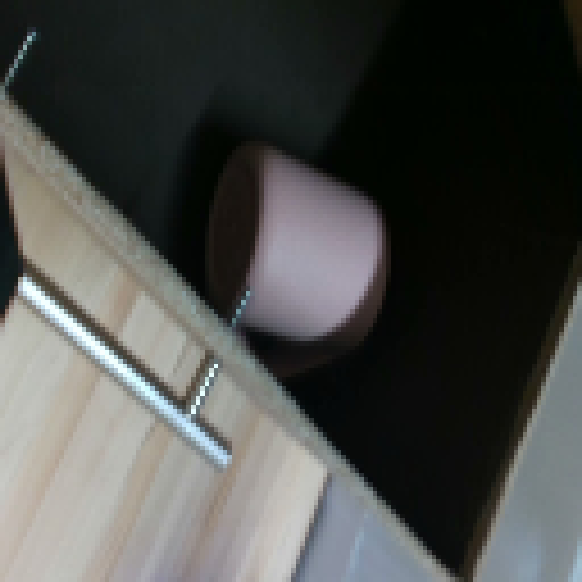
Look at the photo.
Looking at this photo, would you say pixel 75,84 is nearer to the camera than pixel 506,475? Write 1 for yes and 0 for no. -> 0
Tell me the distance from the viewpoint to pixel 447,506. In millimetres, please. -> approx. 307 mm
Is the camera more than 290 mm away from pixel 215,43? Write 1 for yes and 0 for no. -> 1
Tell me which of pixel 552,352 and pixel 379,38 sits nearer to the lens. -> pixel 552,352
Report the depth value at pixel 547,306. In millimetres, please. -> approx. 315 mm
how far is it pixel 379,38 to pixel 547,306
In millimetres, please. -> approx. 205 mm
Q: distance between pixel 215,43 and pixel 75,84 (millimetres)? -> approx. 94 mm
